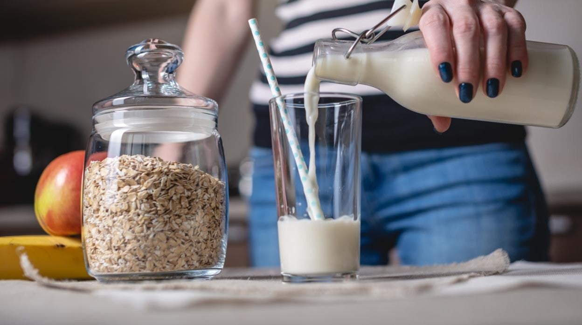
How far away from the viewer does the metal bottle clasp at pixel <366, 33> sit?
(A) 1332 millimeters (B) 674 millimeters
=> B
Guess how far the paper straw at pixel <288, 128> is from the lens.
(A) 1229 millimeters (B) 674 millimeters (C) 369 millimeters
=> B
What depth does the camera see the red apple at pixel <60, 195> at?
(A) 381 millimeters (B) 753 millimeters
=> B
